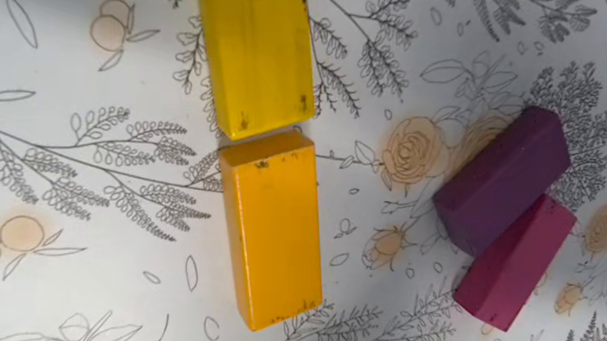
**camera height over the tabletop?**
It's 15.2 centimetres up.

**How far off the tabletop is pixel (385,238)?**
It's 0.0 centimetres up.

